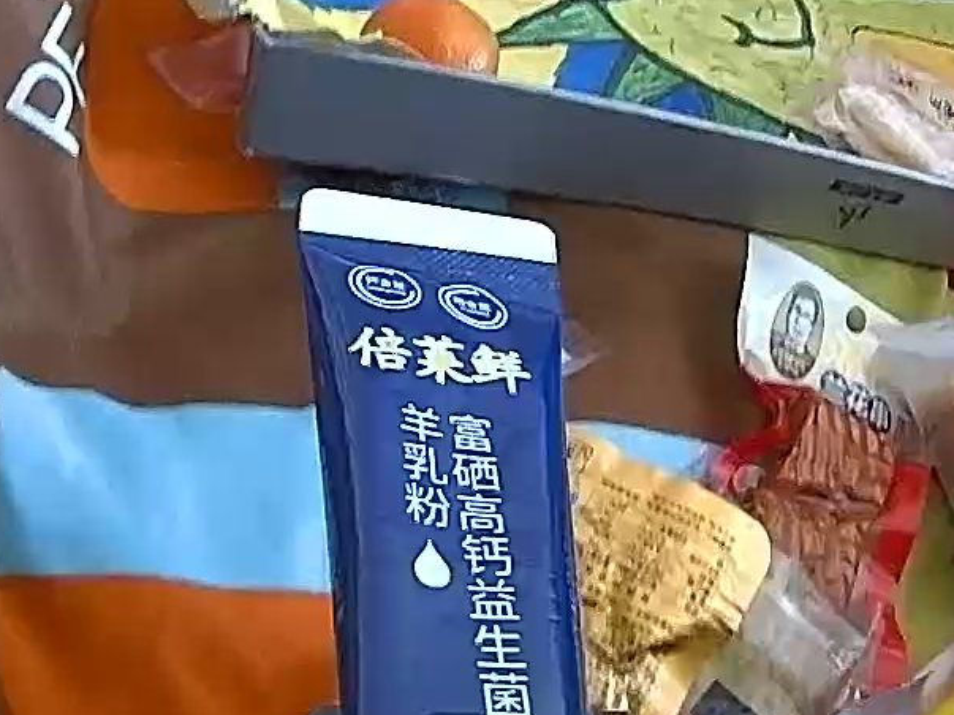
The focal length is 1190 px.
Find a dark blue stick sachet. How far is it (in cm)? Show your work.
Pixel: (446, 505)
Edge pixels: (337, 632), (580, 619)
Apparent span = √((580 − 337)² + (632 − 619)²) = 243 px
Actual span ≈ 3.1 cm
Depth = focal length × actual span ÷ apparent span = 1190 × 3.1 ÷ 243 = 15.2 cm
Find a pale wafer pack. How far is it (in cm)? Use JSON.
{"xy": [929, 109], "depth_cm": 35.3}
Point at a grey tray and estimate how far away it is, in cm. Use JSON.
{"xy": [779, 181], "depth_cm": 29.9}
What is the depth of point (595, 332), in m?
0.291
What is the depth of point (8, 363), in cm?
23.3
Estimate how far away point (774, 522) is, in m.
0.278
